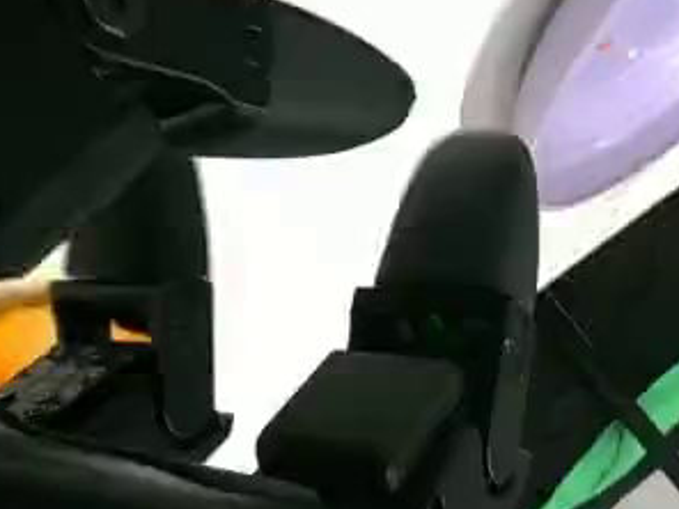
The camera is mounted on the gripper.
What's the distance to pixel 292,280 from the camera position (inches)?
13.1 in

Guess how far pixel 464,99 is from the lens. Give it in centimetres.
30.4 cm

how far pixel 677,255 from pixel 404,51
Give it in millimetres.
745 mm

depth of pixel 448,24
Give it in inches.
10.3 in

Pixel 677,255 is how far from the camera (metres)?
0.923 m

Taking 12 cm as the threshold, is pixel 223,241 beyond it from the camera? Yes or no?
yes

